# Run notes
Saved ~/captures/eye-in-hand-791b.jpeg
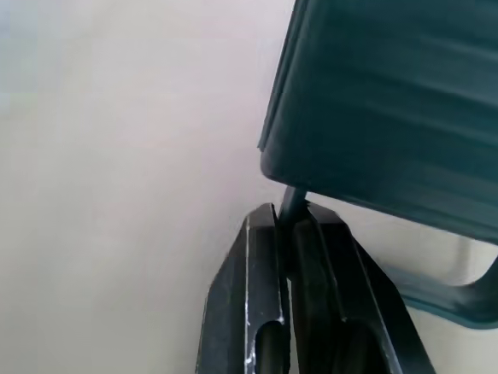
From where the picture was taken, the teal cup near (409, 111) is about 5.5 cm away.
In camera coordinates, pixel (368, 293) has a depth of 6.0 cm.
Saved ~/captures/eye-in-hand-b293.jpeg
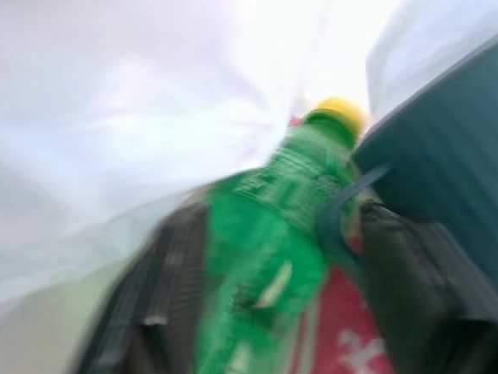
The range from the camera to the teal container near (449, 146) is 9.4 cm.
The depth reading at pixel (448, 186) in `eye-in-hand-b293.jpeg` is 9.4 cm.
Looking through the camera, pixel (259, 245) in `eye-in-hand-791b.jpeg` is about 6.8 cm away.
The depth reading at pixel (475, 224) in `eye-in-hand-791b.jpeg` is 6.0 cm.
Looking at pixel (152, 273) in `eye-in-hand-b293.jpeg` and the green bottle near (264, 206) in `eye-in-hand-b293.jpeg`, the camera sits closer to pixel (152, 273) in `eye-in-hand-b293.jpeg`.
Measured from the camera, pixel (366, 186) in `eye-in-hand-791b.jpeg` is 6.0 cm away.
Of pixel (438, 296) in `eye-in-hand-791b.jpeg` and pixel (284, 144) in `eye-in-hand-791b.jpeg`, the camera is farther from pixel (438, 296) in `eye-in-hand-791b.jpeg`.
